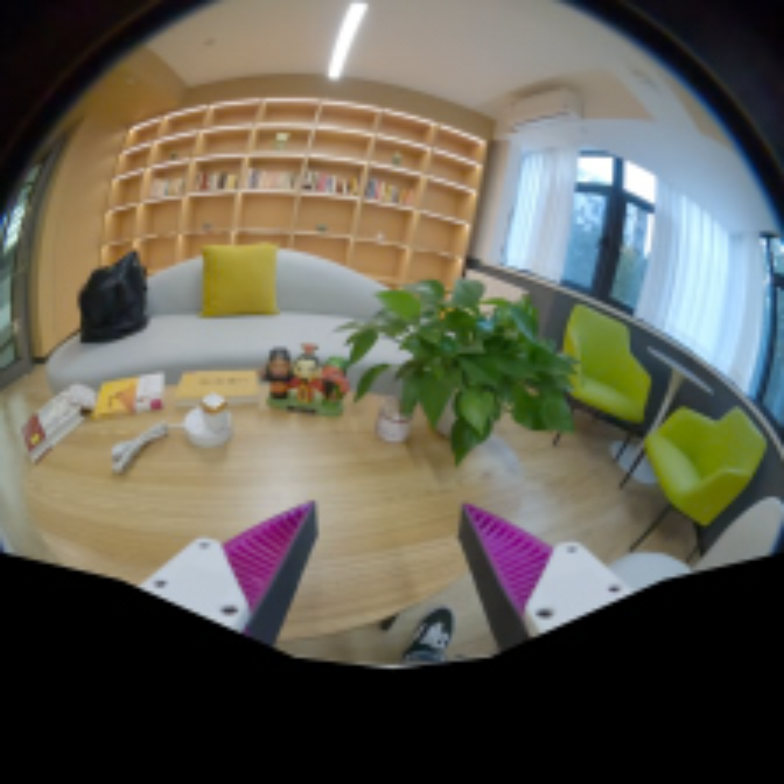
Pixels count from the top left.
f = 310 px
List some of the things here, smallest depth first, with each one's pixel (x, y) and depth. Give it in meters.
- green potted plant: [474, 355], 0.481 m
- white round container: [390, 425], 0.602 m
- colorful cartoon figurine: [278, 369], 0.618 m
- colorful cartoon figurine: [334, 372], 0.639 m
- yellow book: [236, 386], 0.642 m
- colorful cartoon figurine: [306, 383], 0.646 m
- yellow pillow: [236, 278], 1.259 m
- gray sofa: [316, 295], 1.516 m
- green chair: [607, 379], 1.709 m
- wooden bookshelf: [383, 194], 2.548 m

